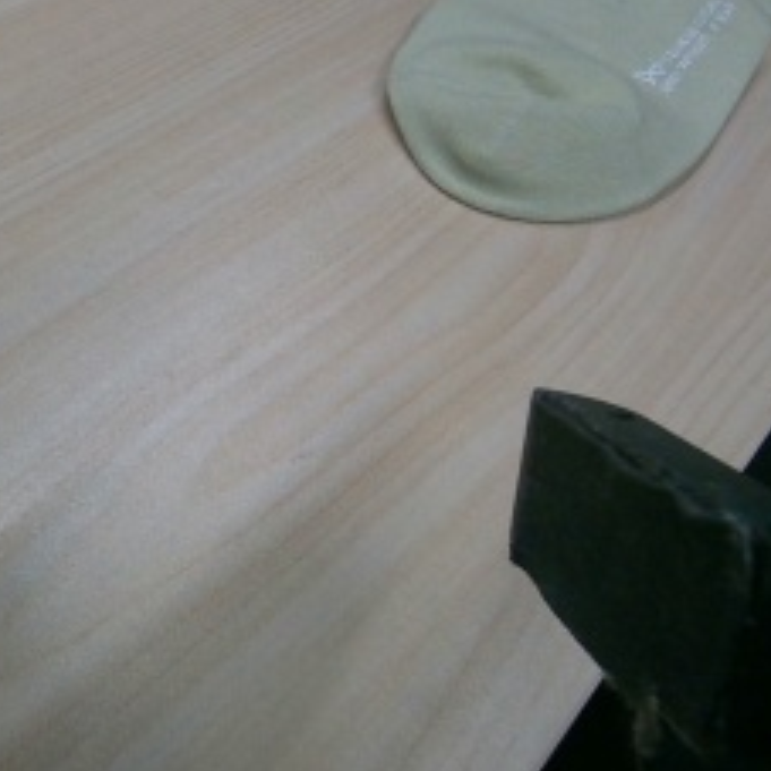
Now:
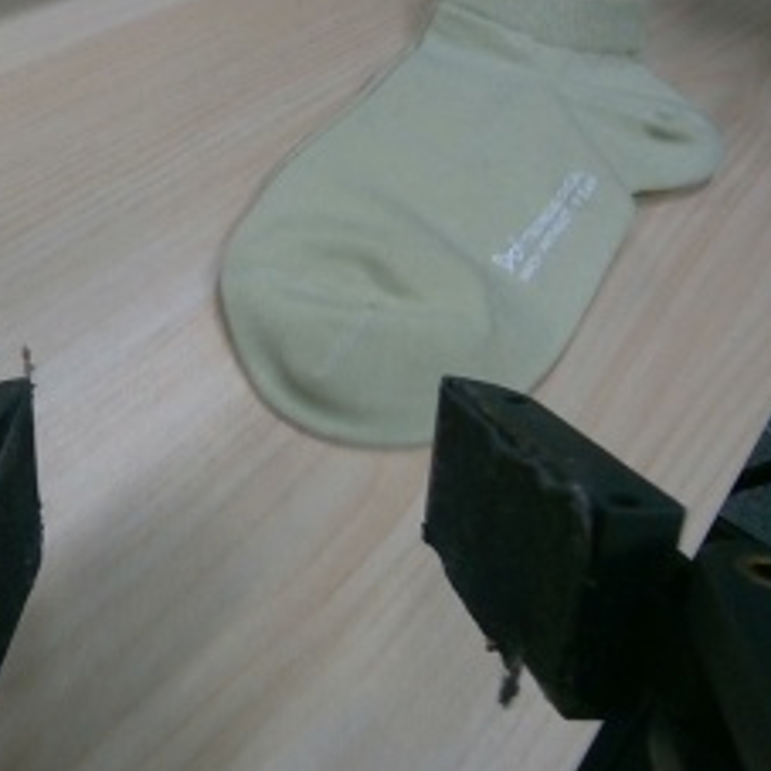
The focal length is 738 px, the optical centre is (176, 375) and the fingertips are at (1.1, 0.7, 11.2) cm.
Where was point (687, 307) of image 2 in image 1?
out of view
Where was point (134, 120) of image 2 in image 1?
out of view
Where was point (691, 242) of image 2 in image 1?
out of view
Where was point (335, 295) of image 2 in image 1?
[496, 92]
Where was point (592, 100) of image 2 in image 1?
out of view
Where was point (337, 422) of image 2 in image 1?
[503, 198]
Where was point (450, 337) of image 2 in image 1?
[604, 123]
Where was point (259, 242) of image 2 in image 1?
[421, 57]
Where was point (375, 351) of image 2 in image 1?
[538, 131]
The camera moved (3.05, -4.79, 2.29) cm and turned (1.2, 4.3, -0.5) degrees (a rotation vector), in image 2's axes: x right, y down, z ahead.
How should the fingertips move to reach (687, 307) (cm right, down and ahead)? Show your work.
Match in image 1: out of view, so can't triangulate
Estimated depth ≈ 19.4 cm
Right of the camera ≈ 13.6 cm
Down from the camera ≈ -1.8 cm
Offset = (right, down, depth) - fingertips = (13.6, -1.8, 19.4) - (1.1, 0.7, 11.2) = (12.5, -2.5, 8.2) cm
Between the fingers? no
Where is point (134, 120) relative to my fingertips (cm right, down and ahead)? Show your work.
Match in image 1: out of view, so can't triangulate
Estimated depth ≈ 18.7 cm
Right of the camera = (x - centre x) * depth / focal length = (134 - 176) * 18.7 / 738 = -1.1 cm
Down from the camera = (y - centre y) * depth / focal length = (120 - 375) * 18.7 / 738 = -6.5 cm
Offset = (right, down, depth) - fingertips = (-1.1, -6.5, 18.7) - (1.1, 0.7, 11.2) = (-2.2, -7.2, 7.5) cm
Between the fingers? no
